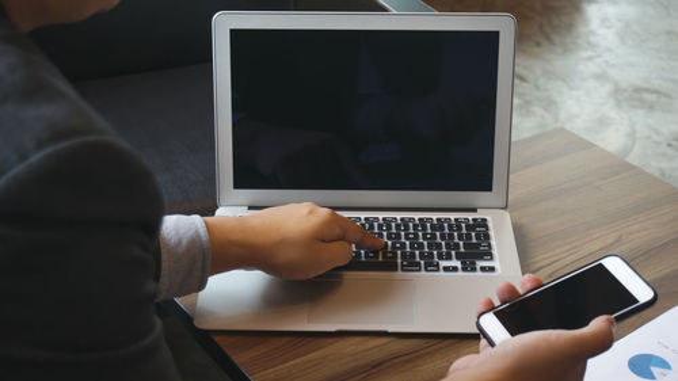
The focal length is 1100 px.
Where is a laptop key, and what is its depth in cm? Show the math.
Position in the image: (369, 266)
Endpoints: (334, 269), (396, 265)
Apparent span = √((396 - 334)² + (269 - 265)²) = 62 px
Actual span ≈ 6.1 cm
Depth = focal length × actual span / apparent span = 1100 × 6.1 / 62 = 108.2 cm
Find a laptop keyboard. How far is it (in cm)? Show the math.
Position in the image: (426, 246)
Endpoints: (354, 247), (492, 244)
Apparent span = √((492 - 354)² + (247 - 244)²) = 138 px
Actual span ≈ 13.8 cm
Depth = focal length × actual span / apparent span = 1100 × 13.8 / 138 = 110.0 cm
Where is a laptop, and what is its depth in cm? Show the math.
Position in the image: (368, 162)
Endpoints: (346, 15), (392, 330)
Apparent span = √((392 - 346)² + (330 - 15)²) = 318 px
Actual span ≈ 32.7 cm
Depth = focal length × actual span / apparent span = 1100 × 32.7 / 318 = 113.1 cm
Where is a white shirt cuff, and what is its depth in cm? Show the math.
Position in the image: (183, 255)
Endpoints: (179, 296), (186, 216)
Apparent span = √((186 - 179)² + (296 - 216)²) = 80 px
Actual span ≈ 7.4 cm
Depth = focal length × actual span / apparent span = 1100 × 7.4 / 80 = 101.8 cm
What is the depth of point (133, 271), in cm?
71.5
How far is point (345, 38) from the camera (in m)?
1.133
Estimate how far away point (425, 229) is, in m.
1.125
